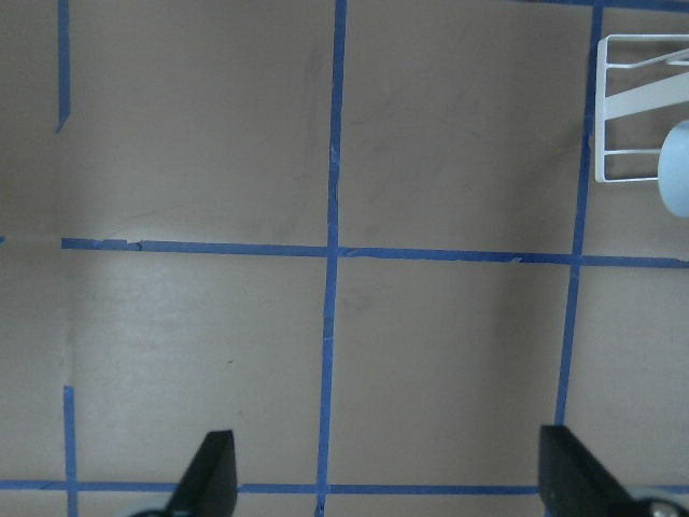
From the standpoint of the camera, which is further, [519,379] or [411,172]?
[519,379]

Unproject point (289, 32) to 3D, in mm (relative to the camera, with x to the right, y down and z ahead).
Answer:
(-56, -200, 449)

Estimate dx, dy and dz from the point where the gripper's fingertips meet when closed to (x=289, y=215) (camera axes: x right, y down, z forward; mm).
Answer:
(-69, -97, 309)

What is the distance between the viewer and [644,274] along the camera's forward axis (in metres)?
0.495

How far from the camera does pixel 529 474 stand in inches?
20.23

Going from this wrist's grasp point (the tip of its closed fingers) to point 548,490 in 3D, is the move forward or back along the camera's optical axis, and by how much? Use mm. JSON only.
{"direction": "back", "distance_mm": 21}

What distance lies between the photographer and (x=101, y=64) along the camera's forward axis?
443mm

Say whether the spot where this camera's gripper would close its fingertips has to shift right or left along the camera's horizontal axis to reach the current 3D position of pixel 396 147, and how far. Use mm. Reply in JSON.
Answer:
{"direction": "right", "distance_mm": 32}

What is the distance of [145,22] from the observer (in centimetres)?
44.1

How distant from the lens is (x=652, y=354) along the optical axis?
50.5 cm

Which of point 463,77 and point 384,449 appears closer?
point 463,77

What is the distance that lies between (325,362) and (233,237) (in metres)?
0.150

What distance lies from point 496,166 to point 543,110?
68 millimetres

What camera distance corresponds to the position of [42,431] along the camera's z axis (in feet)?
1.578

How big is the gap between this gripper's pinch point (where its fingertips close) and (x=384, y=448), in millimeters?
369

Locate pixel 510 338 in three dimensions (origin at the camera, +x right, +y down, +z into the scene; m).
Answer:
(0.159, 0.083, 0.495)

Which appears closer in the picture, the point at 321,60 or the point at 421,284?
the point at 321,60

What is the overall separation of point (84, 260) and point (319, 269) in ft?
0.717

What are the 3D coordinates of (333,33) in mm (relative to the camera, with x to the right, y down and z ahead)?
(-16, -200, 451)

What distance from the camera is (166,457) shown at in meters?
0.491

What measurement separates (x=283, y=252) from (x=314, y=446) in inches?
7.77

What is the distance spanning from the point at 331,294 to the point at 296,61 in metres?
0.217

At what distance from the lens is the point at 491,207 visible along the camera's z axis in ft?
1.568

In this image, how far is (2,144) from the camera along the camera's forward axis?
0.447 meters

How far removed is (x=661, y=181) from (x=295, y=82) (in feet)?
1.041
